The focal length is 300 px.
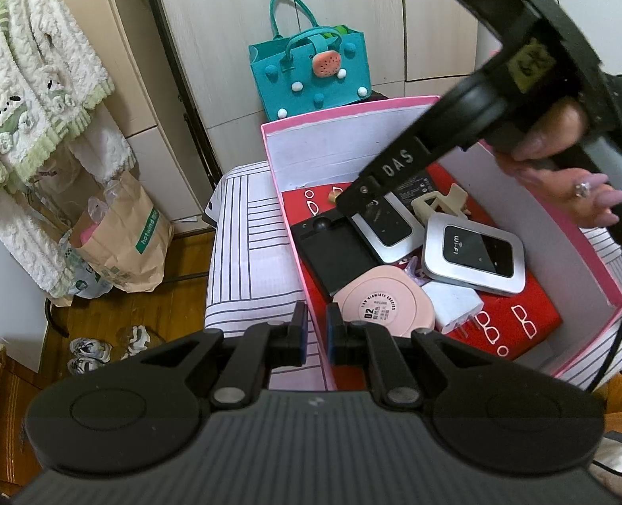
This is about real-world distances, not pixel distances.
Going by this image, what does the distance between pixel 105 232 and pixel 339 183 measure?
2.487ft

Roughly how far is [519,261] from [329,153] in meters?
0.223

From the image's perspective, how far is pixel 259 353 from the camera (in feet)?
0.263

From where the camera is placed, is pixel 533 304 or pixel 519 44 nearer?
pixel 519 44

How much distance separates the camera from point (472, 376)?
0.201 feet

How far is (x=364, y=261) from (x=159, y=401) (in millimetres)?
229

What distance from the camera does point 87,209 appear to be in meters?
0.794

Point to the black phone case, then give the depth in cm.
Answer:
[335, 253], 27.4 cm

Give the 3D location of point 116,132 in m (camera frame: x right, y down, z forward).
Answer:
(-0.672, -0.406, 0.793)

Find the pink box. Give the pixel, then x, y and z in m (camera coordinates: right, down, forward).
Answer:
(541, 234), at (0.196, -0.013, 0.195)

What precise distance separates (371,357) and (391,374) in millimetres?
12

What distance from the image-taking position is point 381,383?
0.066 metres

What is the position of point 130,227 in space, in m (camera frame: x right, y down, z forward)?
(-0.579, -0.074, 0.818)

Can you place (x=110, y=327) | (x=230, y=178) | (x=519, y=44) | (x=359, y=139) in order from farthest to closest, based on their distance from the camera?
(x=110, y=327) > (x=230, y=178) > (x=359, y=139) > (x=519, y=44)

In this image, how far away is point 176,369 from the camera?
0.067 metres

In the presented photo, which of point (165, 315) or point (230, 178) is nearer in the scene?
point (230, 178)

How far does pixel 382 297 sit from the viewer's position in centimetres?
21.8

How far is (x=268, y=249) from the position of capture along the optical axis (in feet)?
1.036

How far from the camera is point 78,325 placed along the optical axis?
41.44 inches
